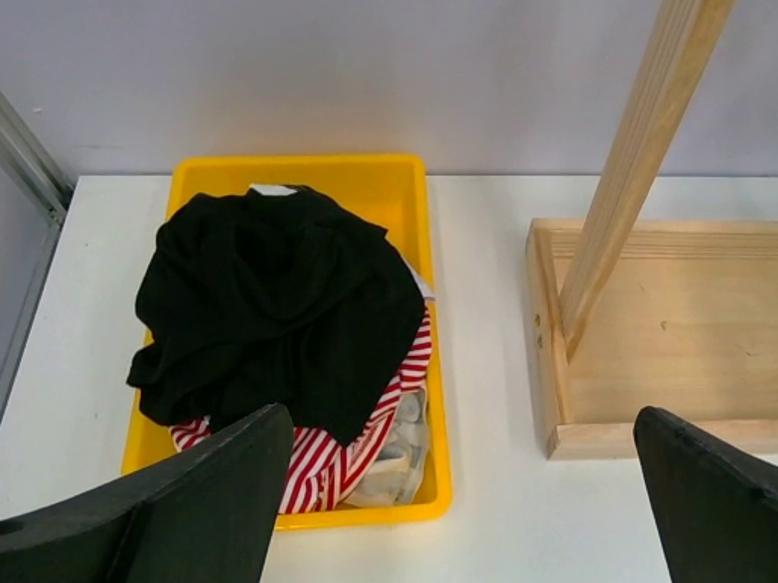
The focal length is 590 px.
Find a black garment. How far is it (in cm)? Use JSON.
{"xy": [277, 299], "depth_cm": 38.7}
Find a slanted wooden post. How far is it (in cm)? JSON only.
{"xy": [697, 3], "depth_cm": 27.8}
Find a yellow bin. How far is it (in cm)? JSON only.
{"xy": [380, 187], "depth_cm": 63.2}
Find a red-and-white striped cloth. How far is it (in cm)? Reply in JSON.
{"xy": [327, 470], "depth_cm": 45.0}
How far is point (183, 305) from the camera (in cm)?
39.6
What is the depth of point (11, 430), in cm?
50.6
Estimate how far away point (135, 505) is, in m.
0.08
